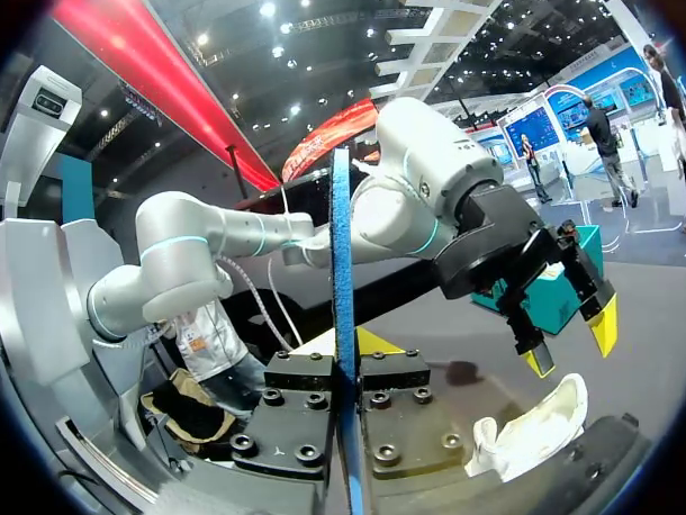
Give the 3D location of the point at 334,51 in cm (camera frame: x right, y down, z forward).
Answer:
(-23.0, -490.2, 411.5)

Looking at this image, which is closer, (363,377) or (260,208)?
(363,377)

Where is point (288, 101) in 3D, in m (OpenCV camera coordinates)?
(-1.477, -4.106, 5.245)

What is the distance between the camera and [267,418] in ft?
0.203

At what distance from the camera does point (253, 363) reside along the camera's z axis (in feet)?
3.926

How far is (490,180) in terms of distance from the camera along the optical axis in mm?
193

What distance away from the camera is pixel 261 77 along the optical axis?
4.174 meters

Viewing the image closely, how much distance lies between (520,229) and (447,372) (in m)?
0.438

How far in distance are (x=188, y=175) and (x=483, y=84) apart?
9.863 meters

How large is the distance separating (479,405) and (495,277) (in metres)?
0.327

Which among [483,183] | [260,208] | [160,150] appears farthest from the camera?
[160,150]

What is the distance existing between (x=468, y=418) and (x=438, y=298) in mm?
596

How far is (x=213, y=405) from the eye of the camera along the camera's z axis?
143.3 centimetres

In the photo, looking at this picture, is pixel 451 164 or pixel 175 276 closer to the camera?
pixel 451 164

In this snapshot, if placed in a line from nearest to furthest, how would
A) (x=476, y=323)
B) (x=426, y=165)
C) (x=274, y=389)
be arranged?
(x=274, y=389) < (x=426, y=165) < (x=476, y=323)

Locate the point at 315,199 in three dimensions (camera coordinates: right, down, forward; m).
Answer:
(-0.315, -0.656, 2.645)

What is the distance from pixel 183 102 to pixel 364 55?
4.577 metres

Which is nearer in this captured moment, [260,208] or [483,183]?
[483,183]

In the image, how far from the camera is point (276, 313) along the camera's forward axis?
258.5 cm

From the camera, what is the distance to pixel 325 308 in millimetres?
2678

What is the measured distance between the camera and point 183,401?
4.053 feet

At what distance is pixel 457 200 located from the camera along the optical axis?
0.684 ft

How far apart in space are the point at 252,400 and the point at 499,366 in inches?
50.69
